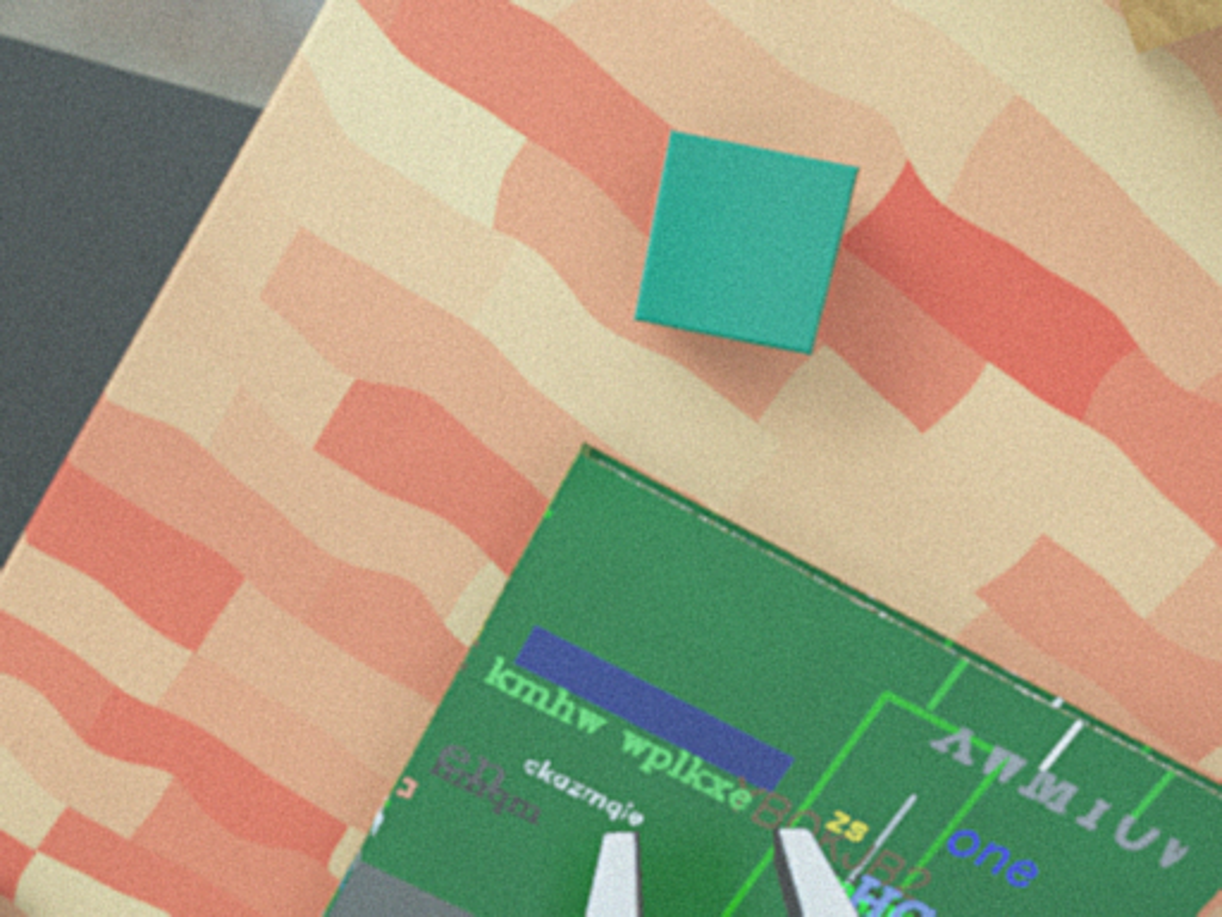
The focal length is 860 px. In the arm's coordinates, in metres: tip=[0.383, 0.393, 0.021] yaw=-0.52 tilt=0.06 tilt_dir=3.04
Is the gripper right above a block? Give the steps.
Block: at (743, 242)
Where the gripper would land: (688, 610)
Offset right in the image: about 0.008 m
Offset up in the image: about 0.072 m
Image right, in the arm's axes = (cos(yaw), sin(yaw)) = (cos(-0.52), sin(-0.52)) = (0.868, -0.497)
Image up, in the arm's axes = (-sin(yaw), cos(yaw)) = (0.497, 0.868)
Move = offset right * image right + offset up * image up = 0.008 * (0.868, -0.497) + 0.072 * (0.497, 0.868) = (0.043, 0.059) m
Goal = tip + move = (0.383, 0.393) + (0.043, 0.059) = (0.426, 0.452) m
Distance to move = sqrt(0.043^2 + 0.059^2) = 0.073 m
Lined up (within 0.02 m)? 0.073 >= 0.02, so no
